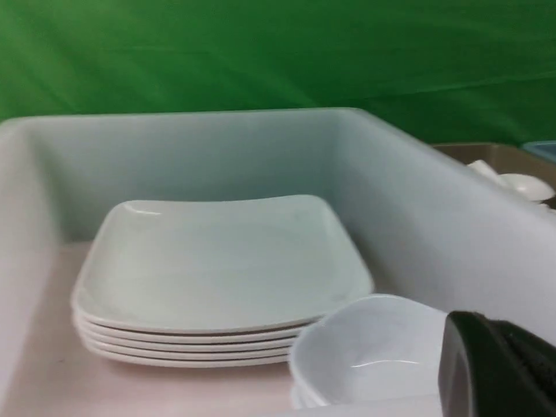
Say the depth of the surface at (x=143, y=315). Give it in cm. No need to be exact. 41 centimeters
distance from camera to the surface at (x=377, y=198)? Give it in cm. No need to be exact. 53 centimeters
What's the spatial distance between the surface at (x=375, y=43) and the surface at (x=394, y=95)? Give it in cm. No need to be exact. 7 centimeters
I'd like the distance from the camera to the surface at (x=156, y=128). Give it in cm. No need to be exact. 58 centimeters
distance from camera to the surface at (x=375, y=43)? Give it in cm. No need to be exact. 62 centimeters
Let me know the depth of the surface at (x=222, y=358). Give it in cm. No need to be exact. 37 centimeters
